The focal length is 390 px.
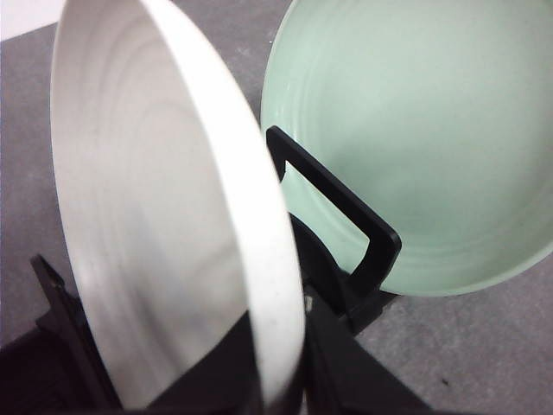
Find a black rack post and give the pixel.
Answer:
(346, 216)

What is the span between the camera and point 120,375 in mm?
211

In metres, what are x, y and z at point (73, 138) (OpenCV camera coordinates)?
(-0.118, -0.038, 0.218)

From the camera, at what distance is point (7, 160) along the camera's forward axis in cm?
33.4

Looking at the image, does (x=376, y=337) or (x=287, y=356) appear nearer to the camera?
(x=287, y=356)

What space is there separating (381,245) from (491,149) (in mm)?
77

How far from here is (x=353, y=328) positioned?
0.23m

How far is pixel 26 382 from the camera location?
22.6 cm

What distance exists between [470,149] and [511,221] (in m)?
0.04

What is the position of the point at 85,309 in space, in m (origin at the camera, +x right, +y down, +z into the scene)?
(-0.117, 0.059, 0.228)

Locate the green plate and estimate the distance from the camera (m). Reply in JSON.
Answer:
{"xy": [432, 138], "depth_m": 0.225}

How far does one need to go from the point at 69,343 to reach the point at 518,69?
0.814 feet

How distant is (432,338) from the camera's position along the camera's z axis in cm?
24.4

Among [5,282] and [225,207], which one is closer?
[225,207]

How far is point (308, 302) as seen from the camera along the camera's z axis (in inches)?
4.58

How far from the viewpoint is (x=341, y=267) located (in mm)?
244

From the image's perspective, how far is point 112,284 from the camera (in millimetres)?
231

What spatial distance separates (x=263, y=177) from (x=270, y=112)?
20.5 cm
